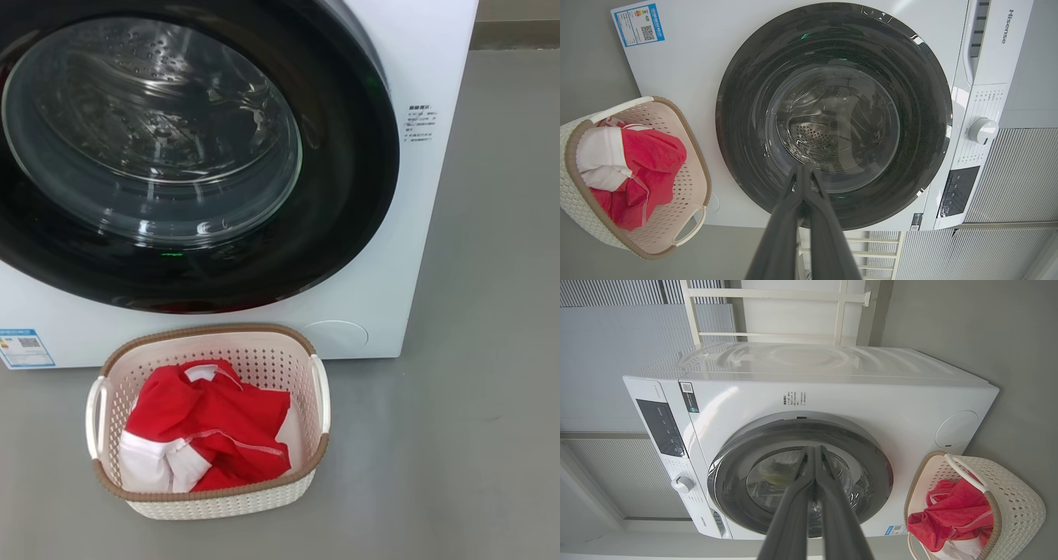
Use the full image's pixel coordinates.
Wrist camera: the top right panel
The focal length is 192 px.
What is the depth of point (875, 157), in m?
0.42
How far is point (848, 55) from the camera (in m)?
0.33
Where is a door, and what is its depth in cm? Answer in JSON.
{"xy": [832, 117], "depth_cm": 41.2}
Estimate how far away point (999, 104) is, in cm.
34.6
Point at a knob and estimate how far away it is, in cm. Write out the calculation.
Position in the image: (983, 130)
Edges: (970, 125), (996, 135)
Apparent size = √((996 - 970)² + (135 - 125)²) = 28 px
True size ≈ 5.0 cm
Depth = focal length × true size / apparent size = 192 × 5.0 / 28 = 34.3 cm
